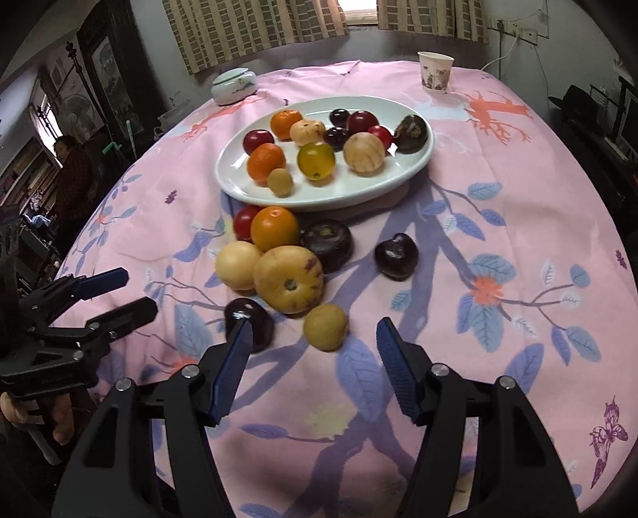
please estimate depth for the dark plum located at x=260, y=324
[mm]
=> 147 mm.
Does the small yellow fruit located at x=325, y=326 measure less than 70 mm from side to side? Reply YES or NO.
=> YES.
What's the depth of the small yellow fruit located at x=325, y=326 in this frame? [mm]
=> 140 mm.
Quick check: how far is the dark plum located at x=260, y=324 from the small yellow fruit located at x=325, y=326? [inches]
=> 1.6 in.
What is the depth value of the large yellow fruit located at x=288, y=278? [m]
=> 0.150 m.
